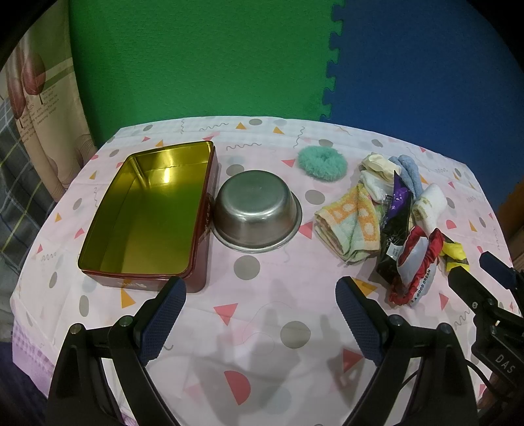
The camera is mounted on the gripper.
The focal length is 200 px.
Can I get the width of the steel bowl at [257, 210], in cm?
12.2 centimeters.
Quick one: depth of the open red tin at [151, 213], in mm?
284 millimeters.
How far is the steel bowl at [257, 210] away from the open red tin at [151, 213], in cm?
17.5 centimeters.
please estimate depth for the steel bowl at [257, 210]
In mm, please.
235 millimeters.
